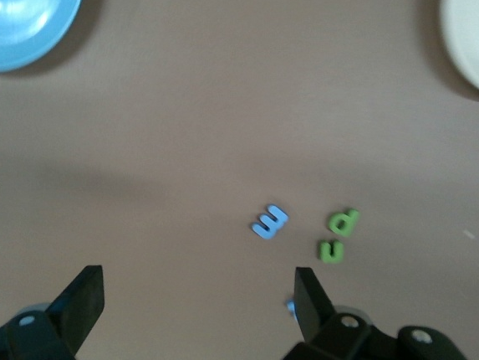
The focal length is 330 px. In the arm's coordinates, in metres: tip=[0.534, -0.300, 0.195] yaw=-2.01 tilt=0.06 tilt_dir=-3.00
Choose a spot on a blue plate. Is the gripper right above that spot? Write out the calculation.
Blue plate: at (14, 6)
Where the gripper would land: (204, 195)
Gap right in the picture ~ -0.180 m
Gap up in the picture ~ 0.197 m
Picture right, in the arm's axes = (cos(yaw), sin(yaw)) = (cos(-2.01), sin(-2.01)) = (-0.425, -0.905)
Picture up, in the arm's axes = (-sin(yaw), cos(yaw)) = (0.905, -0.425)
Move = gap right * picture right + gap up * picture up = -0.180 * (-0.425, -0.905) + 0.197 * (0.905, -0.425) = (0.255, 0.079) m
New position = tip + move = (0.534, -0.300) + (0.255, 0.079) = (0.789, -0.221) m
Distance to move = sqrt(0.255**2 + 0.079**2) = 0.267 m
Lined up (within 0.02 m)? 0.267 >= 0.02, so no
